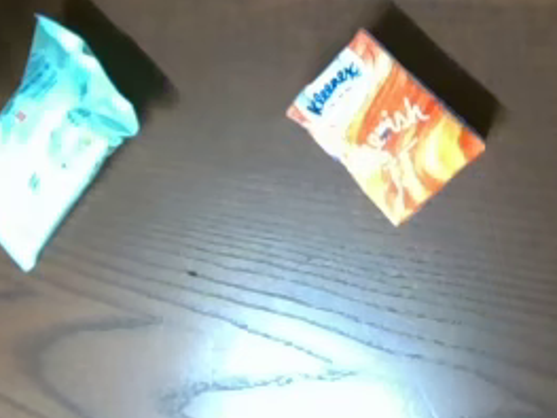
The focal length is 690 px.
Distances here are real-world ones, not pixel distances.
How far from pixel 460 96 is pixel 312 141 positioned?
72 millimetres

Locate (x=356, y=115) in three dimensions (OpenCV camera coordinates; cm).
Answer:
(3.3, -4.1, 30.0)

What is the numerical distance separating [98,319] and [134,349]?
27mm

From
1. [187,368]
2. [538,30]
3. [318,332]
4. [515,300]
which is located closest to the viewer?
[538,30]

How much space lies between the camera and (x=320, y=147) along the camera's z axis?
1.119 ft

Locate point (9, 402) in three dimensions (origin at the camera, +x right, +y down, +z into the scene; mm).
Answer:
(-166, 119, 418)

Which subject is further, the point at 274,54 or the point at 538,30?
the point at 274,54

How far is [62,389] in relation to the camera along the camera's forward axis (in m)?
0.406

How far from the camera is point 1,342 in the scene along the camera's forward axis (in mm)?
414

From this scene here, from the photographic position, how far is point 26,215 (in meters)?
0.370

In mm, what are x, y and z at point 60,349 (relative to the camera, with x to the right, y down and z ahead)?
(-129, 82, 402)

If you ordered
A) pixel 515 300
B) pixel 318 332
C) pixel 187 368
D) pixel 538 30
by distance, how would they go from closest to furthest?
1. pixel 538 30
2. pixel 515 300
3. pixel 318 332
4. pixel 187 368

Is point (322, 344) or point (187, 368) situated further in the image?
point (187, 368)

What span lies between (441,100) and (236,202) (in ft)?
0.371

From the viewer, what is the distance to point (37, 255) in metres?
0.386

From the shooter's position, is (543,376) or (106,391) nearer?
(543,376)

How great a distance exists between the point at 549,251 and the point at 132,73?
0.222m

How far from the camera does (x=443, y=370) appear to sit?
341mm

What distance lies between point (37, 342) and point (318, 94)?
0.232 metres

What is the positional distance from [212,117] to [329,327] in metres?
0.121

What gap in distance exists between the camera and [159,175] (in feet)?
1.205

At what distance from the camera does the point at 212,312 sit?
1.216ft

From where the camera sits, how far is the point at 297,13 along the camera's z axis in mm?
334
